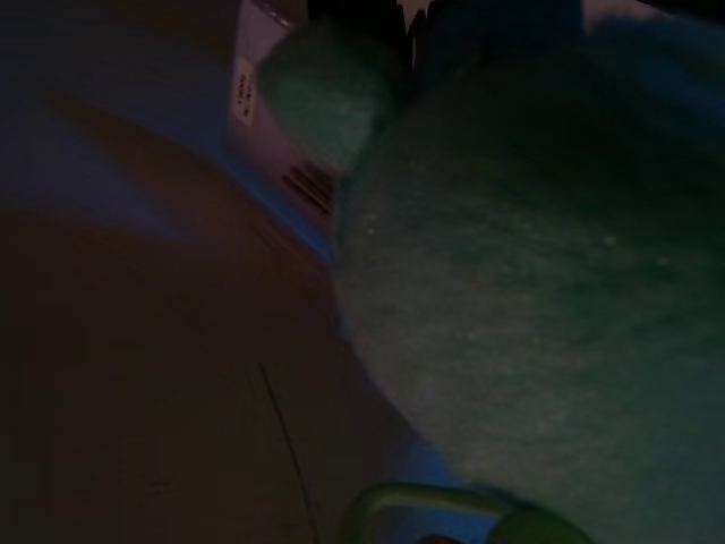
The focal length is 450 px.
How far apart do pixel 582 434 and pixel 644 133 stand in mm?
45

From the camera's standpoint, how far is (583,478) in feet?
0.23

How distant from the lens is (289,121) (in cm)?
8.6

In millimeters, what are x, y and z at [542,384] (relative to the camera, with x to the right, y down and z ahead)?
(28, 16, 69)

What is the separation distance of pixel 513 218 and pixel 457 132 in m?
0.02

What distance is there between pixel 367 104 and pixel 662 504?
0.259 ft

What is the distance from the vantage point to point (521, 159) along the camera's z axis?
0.221 feet

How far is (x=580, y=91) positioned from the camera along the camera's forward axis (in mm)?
66

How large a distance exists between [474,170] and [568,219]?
0.02 m

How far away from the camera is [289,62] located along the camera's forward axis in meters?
0.08

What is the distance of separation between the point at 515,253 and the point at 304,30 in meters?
0.06

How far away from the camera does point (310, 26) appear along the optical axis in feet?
0.27

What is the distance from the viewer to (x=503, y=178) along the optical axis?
68 mm

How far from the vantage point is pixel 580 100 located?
6.6 cm

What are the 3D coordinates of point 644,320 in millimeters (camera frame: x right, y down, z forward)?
(38, 5, 60)

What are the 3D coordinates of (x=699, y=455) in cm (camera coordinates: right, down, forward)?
(4.6, 2.4, 6.1)

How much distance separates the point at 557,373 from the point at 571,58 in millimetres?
48

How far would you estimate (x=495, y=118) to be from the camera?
0.07 meters
